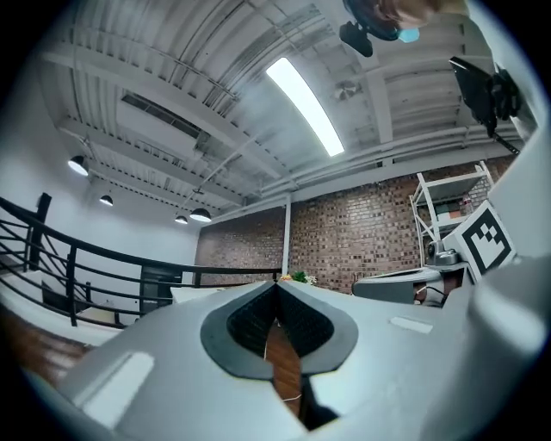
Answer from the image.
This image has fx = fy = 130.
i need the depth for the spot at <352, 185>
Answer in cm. 206.4 cm.
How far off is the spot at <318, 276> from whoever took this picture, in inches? 79.2 in.
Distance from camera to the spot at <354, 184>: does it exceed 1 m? Yes.
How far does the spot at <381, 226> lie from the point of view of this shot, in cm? 159.7 cm.
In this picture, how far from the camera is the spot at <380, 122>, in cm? 108.9 cm.
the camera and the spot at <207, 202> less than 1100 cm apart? Yes.
